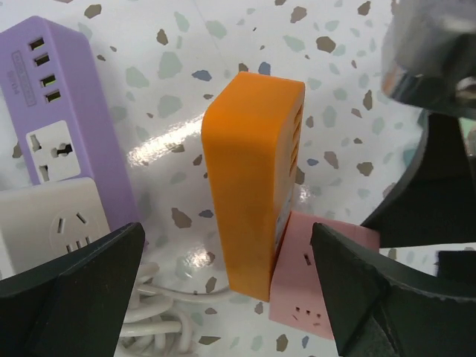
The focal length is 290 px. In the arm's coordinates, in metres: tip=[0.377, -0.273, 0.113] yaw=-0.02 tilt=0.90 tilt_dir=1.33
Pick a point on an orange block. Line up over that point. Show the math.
Orange block: pixel (245, 210)
Going straight down, the gripper lands at: (226, 228)
Offset right in the picture ≈ 0.005 m
Offset up in the picture ≈ 0.010 m
Picture right, in the arm's axes = (cos(yaw), sin(yaw)) = (cos(-0.02), sin(-0.02)) = (1.000, -0.020)
Picture up, in the arm's axes = (-sin(yaw), cos(yaw)) = (0.020, 1.000)
Move = offset right × picture right + offset up × picture up = 0.005 × (1.000, -0.020) + 0.010 × (0.020, 1.000) = (0.005, 0.010) m
New position = tip + move = (0.377, -0.273) + (0.005, 0.010) = (0.382, -0.263) m
Distance to move = √(0.005² + 0.010²) = 0.011 m
Lined up to begin with (within 0.02 m)? 0.011 < 0.02, so yes
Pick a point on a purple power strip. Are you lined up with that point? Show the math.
Purple power strip: pixel (50, 85)
Going straight down, the gripper lands at: (226, 228)
Offset right in the picture ≈ -0.098 m
Offset up in the picture ≈ 0.083 m
Picture right, in the arm's axes = (cos(yaw), sin(yaw)) = (cos(-0.02), sin(-0.02)) = (1.000, -0.020)
Picture up, in the arm's axes = (-sin(yaw), cos(yaw)) = (0.020, 1.000)
Move = offset right × picture right + offset up × picture up = -0.098 × (1.000, -0.020) + 0.083 × (0.020, 1.000) = (-0.096, 0.085) m
New position = tip + move = (0.377, -0.273) + (-0.096, 0.085) = (0.281, -0.188) m
Distance to move = √((-0.096)² + 0.085²) = 0.128 m
Lined up (within 0.02 m)? 0.128 ≥ 0.02, so no
